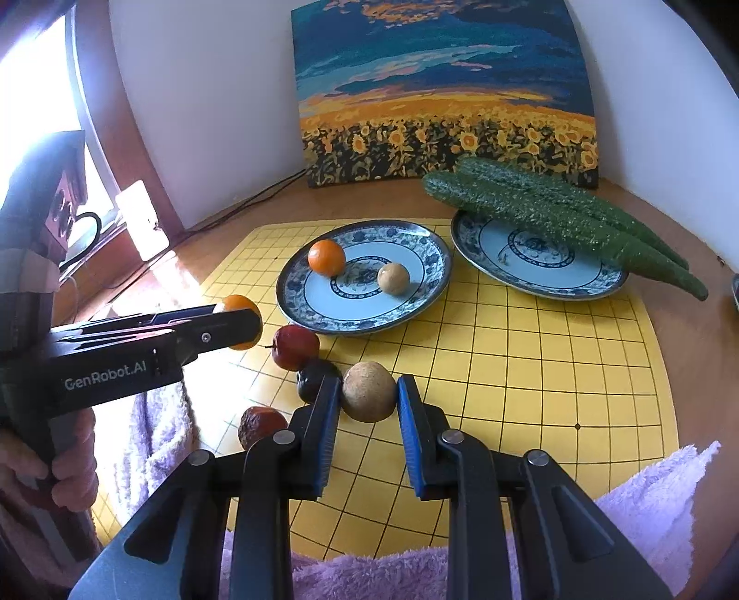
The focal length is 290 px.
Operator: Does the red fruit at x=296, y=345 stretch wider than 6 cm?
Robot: no
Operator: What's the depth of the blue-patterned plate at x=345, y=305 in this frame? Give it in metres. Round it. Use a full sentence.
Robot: The blue-patterned plate at x=345, y=305 has a depth from the camera of 0.22 m.
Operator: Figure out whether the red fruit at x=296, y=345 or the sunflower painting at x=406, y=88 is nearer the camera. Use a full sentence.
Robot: Out of the sunflower painting at x=406, y=88 and the red fruit at x=296, y=345, closest to the camera is the red fruit.
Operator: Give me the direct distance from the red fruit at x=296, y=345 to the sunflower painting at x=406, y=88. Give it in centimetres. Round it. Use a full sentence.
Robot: Between the red fruit at x=296, y=345 and the sunflower painting at x=406, y=88, the distance is 41 cm.
